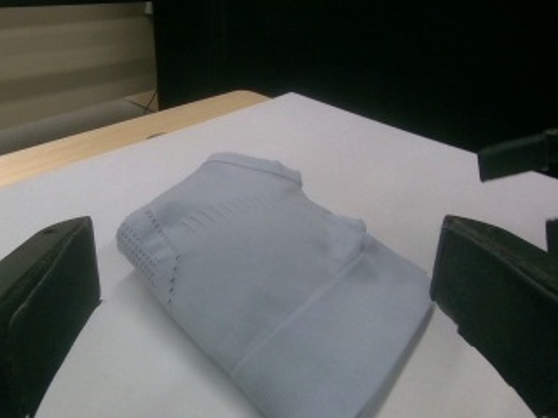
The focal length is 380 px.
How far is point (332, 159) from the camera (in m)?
0.430
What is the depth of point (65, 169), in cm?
36.5
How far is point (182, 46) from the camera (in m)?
1.327
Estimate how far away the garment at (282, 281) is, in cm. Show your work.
Physical span ≈ 17.3 cm
Edges: (182, 181), (386, 386)
Span in the image = √((386 - 182)² + (386 - 181)²) = 289 px
Depth = focal length · physical span / span in the image = 380 · 17.3 / 289 = 22.7 cm
